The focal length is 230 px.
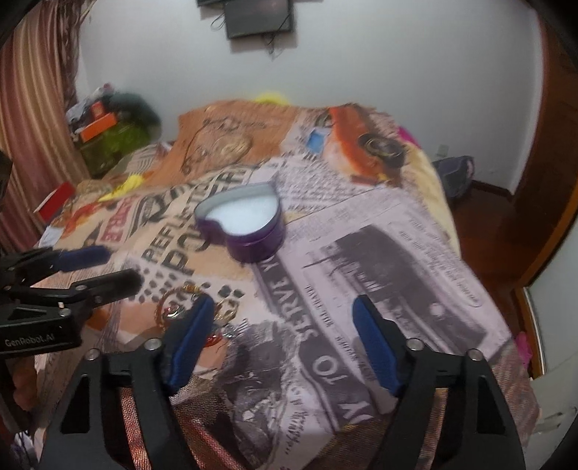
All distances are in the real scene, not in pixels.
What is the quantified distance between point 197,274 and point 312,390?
0.500 feet

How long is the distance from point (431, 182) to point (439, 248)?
0.41m

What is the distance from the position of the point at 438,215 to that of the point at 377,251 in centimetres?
33.7

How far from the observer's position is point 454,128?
1119 mm

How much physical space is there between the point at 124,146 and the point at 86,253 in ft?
5.29

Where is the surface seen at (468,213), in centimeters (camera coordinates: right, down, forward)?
(121.1, -15.5, 118.1)

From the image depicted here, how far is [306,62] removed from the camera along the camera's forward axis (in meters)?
1.06

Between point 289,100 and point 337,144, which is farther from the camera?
point 289,100

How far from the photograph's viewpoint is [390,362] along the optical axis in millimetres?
66

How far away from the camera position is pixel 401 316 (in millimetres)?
149

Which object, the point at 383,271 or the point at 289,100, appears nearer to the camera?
the point at 383,271

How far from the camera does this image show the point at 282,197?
0.959ft

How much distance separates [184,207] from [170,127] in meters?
1.59

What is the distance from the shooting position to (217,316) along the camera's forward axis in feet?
0.55

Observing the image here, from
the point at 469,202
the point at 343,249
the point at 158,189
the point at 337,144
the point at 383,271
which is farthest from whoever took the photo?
the point at 469,202

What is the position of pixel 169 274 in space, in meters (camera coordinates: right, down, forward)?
(-0.119, 0.039, 0.203)

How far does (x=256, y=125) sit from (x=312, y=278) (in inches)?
22.07

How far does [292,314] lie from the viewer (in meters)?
0.17

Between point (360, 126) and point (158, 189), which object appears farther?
point (360, 126)

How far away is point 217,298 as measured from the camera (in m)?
0.18

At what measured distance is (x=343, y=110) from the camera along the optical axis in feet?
2.25

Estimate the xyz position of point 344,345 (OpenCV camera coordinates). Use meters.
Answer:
(0.038, 0.074, 0.138)

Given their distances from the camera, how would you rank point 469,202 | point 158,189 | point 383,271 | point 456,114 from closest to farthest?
point 383,271 < point 158,189 < point 456,114 < point 469,202
